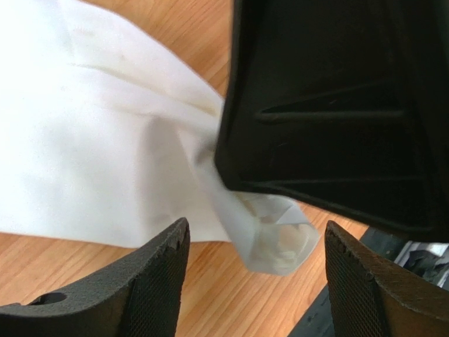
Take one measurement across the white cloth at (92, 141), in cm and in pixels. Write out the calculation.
True size ≈ 10.2 cm
Endpoints: (78, 240), (111, 13)
Apparent size = √((111 - 78)² + (240 - 13)²) = 229 px
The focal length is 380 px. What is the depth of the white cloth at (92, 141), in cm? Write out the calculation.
Depth = focal length × true size / apparent size = 380 × 10.2 / 229 = 16.9 cm
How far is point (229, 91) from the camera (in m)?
0.10
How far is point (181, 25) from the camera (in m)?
0.19
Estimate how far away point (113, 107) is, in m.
0.17
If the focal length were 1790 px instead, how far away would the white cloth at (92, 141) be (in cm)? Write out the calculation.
Depth = focal length × true size / apparent size = 1790 × 10.2 / 229 = 79.7 cm
